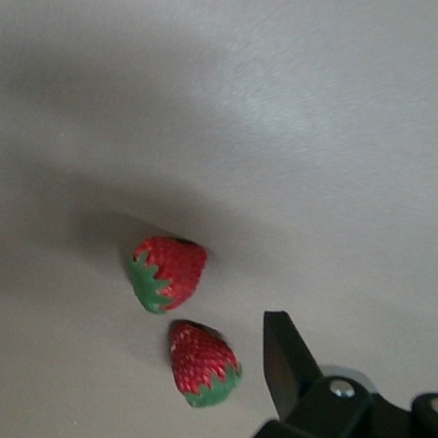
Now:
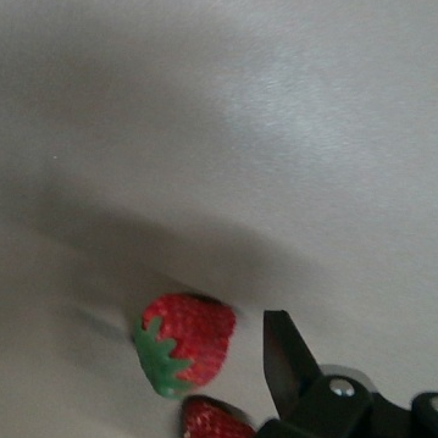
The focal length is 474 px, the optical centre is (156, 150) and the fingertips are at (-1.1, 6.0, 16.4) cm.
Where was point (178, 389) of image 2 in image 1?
[162, 304]
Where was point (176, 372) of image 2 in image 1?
[159, 290]
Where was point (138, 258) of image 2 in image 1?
[130, 209]
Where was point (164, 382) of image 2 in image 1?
[150, 298]
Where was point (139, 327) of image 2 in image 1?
[131, 259]
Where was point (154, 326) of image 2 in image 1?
[142, 258]
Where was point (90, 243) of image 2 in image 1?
[92, 200]
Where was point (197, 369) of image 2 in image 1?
[175, 287]
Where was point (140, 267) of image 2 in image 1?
[132, 217]
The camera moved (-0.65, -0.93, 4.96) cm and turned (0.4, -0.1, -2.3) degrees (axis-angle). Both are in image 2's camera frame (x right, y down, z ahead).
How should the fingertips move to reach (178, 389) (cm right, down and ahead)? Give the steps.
Same point in image 1: (162, 304)
Lens distortion: small
Without the rotation = (162, 304) rotated by (-0.4, 0.1, 2.3) degrees = (157, 308)
Parallax in y = 308 − 389 = -81 px
Pixels from centre = 308 − 150 = 158 px
Depth = (focal length × move down − pixels from centre × move ahead) ÷ parallax = (474 × (-0.93) − 158 × 4.96) ÷ (-81) = (-440.82 − 783.68) ÷ (-81) = -1224.5 ÷ (-81) = 15.1 cm
Right of the camera = (x − centre x) × depth ÷ focal length = (178 − 156) × 15.1 ÷ 474 = 0.7 cm
Down from the camera = (y − centre y) × depth ÷ focal length = (389 − 150) × 15.1 ÷ 474 = 7.6 cm
From the fingertips = (right, down, depth) − fingertips = (0.7, 7.6, 15.1) − (-1.1, 6.0, 16.4) = (1.8, 1.6, -1.3) cm
Would the fingertips close on that exact spot? maybe
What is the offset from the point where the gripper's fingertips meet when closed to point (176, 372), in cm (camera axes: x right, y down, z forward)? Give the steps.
Same point in image 1: (159, 290)
Lens distortion: small
Without the rotation = (159, 290) rotated by (-0.4, 0.1, 2.3) degrees = (154, 294)
Parallax in y = 294 − 372 = -78 px
Pixels from centre = 294 − 150 = 144 px
Depth = (focal length × move down − pixels from centre × move ahead) ÷ parallax = (474 × (-0.93) − 144 × 4.96) ÷ (-78) = (-440.82 − 714.24) ÷ (-78) = -1155.06 ÷ (-78) = 14.8 cm
Right of the camera = (x − centre x) × depth ÷ focal length = (176 − 156) × 14.8 ÷ 474 = 0.6 cm
Down from the camera = (y − centre y) × depth ÷ focal length = (372 − 150) × 14.8 ÷ 474 = 6.9 cm
From the fingertips = (right, down, depth) − fingertips = (0.6, 6.9, 14.8) − (-1.1, 6.0, 16.4) = (1.7, 0.9, -1.6) cm
Would the fingertips close on that exact spot? yes
